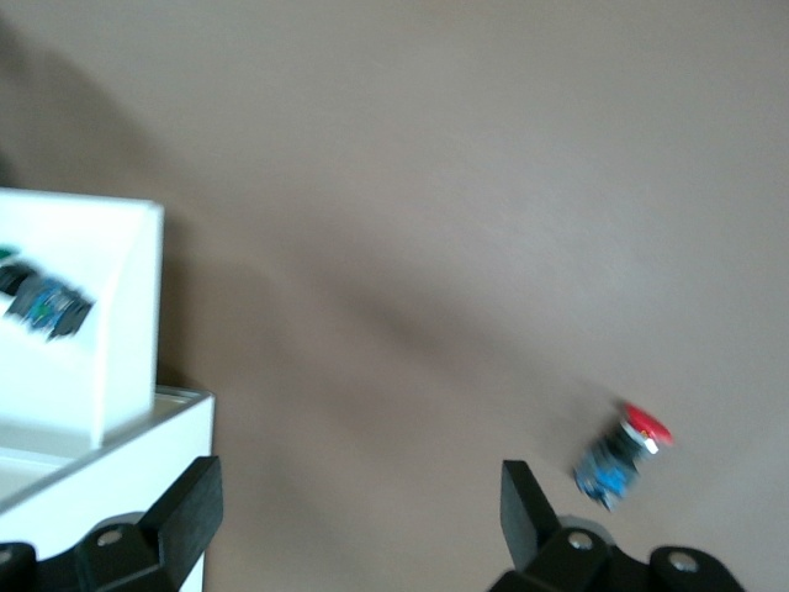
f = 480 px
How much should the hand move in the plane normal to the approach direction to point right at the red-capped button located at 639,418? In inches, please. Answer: right by 7.9 and down by 2.2
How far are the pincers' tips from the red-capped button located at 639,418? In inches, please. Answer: 11.2
